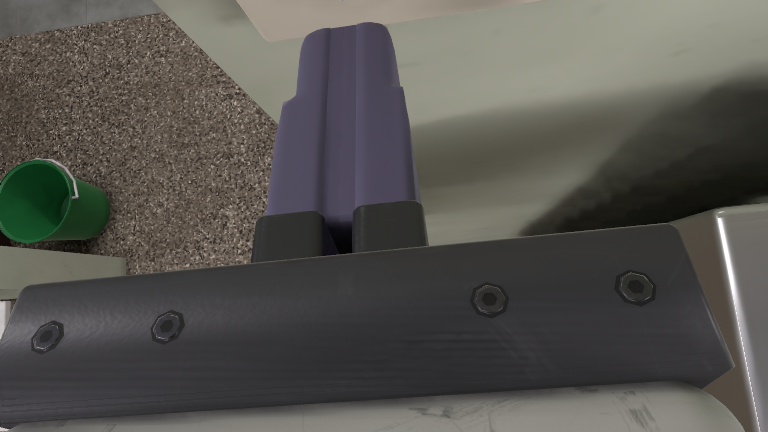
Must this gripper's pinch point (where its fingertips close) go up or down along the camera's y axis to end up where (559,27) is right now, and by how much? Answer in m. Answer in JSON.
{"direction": "up", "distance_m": 0.050}

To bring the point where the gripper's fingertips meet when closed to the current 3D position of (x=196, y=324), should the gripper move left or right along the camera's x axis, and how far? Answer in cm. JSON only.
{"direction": "left", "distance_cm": 1.9}

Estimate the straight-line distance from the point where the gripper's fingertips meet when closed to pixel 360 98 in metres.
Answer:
0.032

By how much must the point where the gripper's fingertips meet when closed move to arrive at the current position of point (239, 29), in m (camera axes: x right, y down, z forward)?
(-0.050, -0.041, 0.069)

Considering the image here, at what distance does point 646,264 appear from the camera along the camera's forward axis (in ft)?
0.207

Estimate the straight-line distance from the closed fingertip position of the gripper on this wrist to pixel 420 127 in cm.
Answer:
21.2

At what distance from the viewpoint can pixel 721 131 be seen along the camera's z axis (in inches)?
16.52

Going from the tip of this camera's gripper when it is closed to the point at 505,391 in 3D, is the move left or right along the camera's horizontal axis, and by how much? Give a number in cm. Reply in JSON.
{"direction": "right", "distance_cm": 2.1}

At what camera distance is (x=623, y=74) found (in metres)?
0.278

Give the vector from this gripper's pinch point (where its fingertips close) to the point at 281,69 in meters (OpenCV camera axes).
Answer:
(-0.042, -0.036, 0.106)

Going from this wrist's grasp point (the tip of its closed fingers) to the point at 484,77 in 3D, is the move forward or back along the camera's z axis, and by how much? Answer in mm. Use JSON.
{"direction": "forward", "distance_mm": 137}

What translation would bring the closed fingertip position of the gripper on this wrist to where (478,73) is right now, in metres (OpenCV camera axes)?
(0.055, -0.041, 0.131)

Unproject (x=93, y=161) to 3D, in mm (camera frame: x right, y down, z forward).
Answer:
(-1104, -207, 1906)

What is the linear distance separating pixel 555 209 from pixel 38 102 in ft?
6.743

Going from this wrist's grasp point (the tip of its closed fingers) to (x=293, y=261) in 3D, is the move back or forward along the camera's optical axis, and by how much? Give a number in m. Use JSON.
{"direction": "back", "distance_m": 0.056}

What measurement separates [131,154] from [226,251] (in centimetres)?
53.9

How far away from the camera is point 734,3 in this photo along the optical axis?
8.39 inches

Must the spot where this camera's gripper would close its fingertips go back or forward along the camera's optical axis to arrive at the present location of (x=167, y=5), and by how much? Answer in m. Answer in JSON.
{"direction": "forward", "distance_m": 0.050}

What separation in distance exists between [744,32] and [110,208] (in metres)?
2.020

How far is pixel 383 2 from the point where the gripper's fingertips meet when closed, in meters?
0.049
